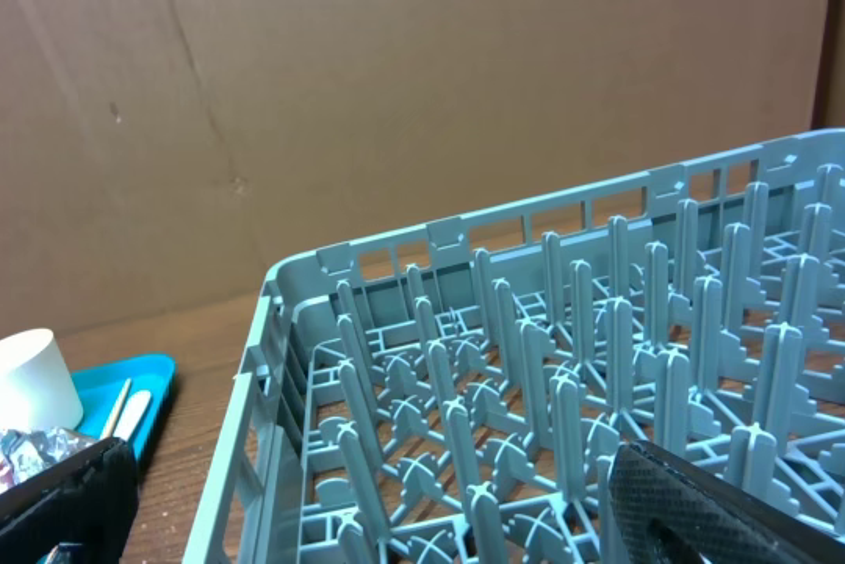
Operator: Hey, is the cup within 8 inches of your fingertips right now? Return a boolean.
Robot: false
